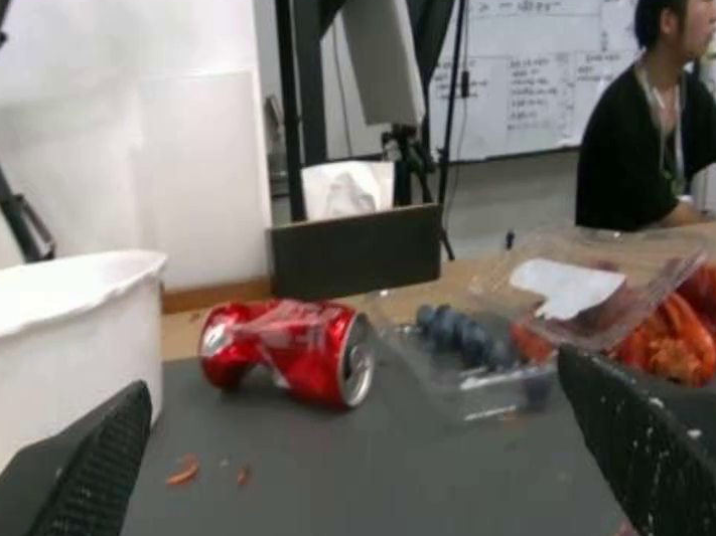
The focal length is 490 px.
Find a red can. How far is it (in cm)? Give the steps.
Location: (315, 345)
Edge pixels: (202, 334), (374, 360)
Size in the image = sqrt((374 - 202)^2 + (360 - 334)^2) = 174 px
Actual size ≈ 13.6 cm
Depth = focal length * actual size / size in the image = 490 * 13.6 / 174 = 38.3 cm
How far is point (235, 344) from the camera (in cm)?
38.1
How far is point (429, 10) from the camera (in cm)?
124.2
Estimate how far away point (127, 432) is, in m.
0.107
